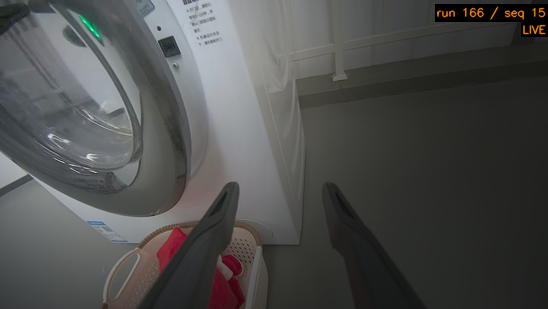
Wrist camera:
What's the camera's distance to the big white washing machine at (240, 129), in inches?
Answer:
12.1 inches
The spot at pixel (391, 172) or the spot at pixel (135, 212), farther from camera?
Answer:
The spot at pixel (391, 172)
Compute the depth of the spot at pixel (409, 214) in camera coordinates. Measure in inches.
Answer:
19.5 inches
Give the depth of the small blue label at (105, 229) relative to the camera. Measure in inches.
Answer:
23.1 inches
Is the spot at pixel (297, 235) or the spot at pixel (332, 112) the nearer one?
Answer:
The spot at pixel (297, 235)
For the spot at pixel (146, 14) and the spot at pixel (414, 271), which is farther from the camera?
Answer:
The spot at pixel (414, 271)
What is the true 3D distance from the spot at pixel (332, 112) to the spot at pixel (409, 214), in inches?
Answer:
22.6 inches
